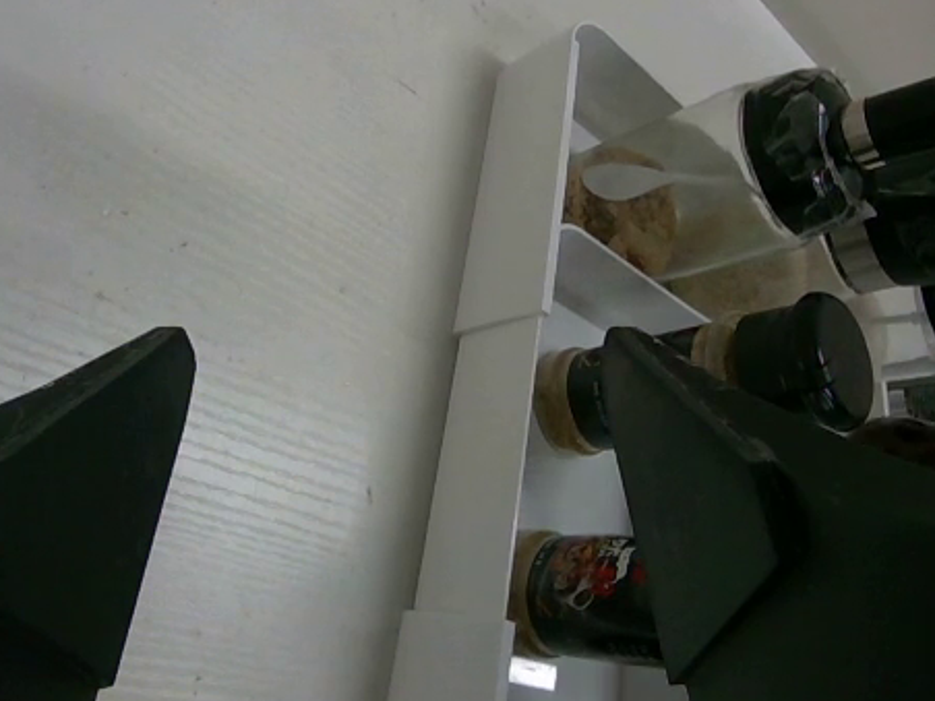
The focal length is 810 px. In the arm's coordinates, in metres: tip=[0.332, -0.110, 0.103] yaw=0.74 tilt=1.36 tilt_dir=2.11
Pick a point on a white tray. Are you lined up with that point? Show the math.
White tray: at (543, 286)
Spot straight below the gripper: (172, 418)
Offset right in the image ≈ 0.098 m
Offset up in the image ≈ 0.048 m
Image right, in the arm's axes = (cos(yaw), sin(yaw)) = (cos(0.74), sin(0.74)) = (0.738, 0.674)
Image up, in the arm's axes = (-sin(yaw), cos(yaw)) = (-0.674, 0.738)
Move = offset right · image right + offset up · image up = 0.098 · (0.738, 0.674) + 0.048 · (-0.674, 0.738) = (0.040, 0.101) m
Goal = tip + move = (0.332, -0.110) + (0.040, 0.101) = (0.372, -0.009) m
Distance to move = √(0.040² + 0.101²) = 0.109 m
Lined up (within 0.02 m)? 0.109 ≥ 0.02, so no
